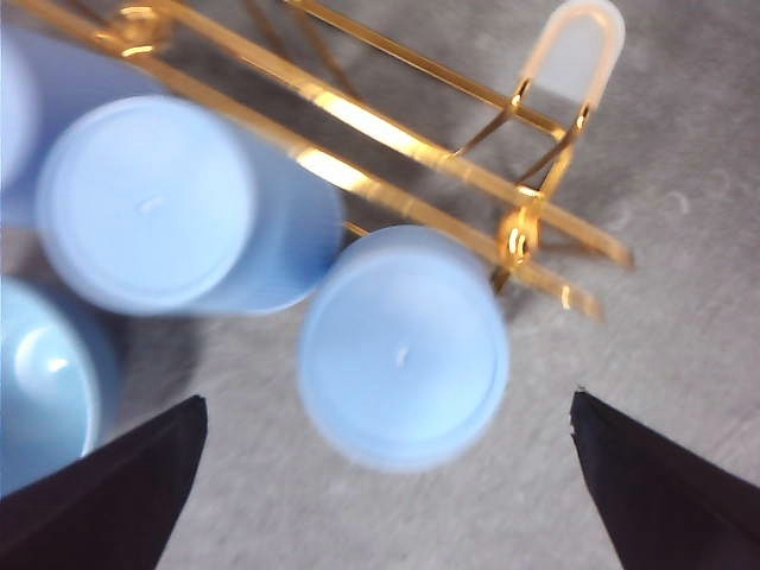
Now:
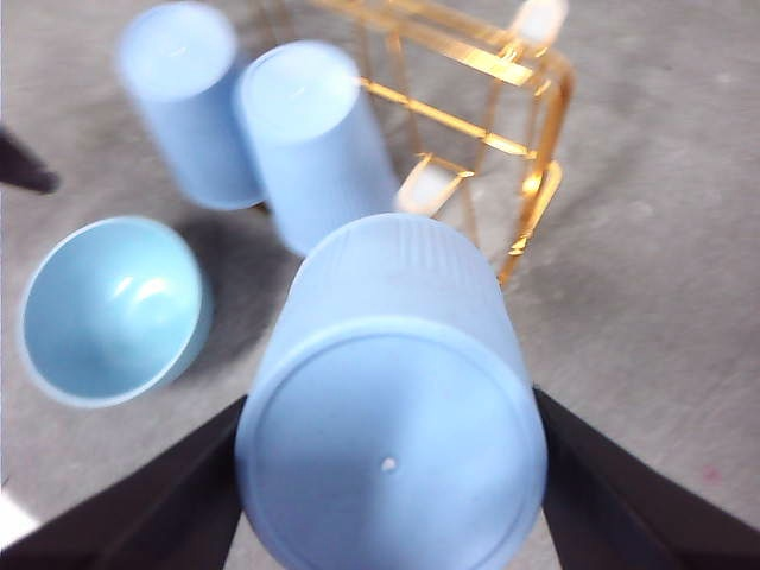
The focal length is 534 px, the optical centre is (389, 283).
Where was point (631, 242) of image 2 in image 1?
[659, 251]
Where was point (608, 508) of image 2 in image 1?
on the gripper
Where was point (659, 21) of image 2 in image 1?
out of view
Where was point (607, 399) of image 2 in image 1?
hidden
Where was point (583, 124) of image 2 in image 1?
[611, 66]
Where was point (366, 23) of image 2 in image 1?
out of view
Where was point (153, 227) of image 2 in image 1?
[6, 288]
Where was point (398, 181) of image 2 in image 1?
hidden
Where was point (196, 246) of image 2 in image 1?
hidden
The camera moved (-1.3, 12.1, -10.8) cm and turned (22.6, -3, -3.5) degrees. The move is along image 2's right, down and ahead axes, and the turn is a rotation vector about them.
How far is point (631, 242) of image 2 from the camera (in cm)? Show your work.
Same point in image 1: (659, 251)
Lens distortion: small
Corrected for the turn = (659, 251) rotated by (-22.6, 3, 3.5) degrees = (709, 491)
Parallax in y = 491 - 242 = 249 px
Pixels from centre = 491 - 283 = 208 px
Depth = (focal length * move down - pixels from centre * move ahead) / parallax = (534 * 12.1 - 208 * (-10.8)) / 249 = (6461.4 - (-2246.4)) / 249 = 8707.8 / 249 = 35.0 cm
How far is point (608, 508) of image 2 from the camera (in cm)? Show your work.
Same point in image 1: it moves with the camera, so can't triangulate
Depth ≈ 8.1 cm
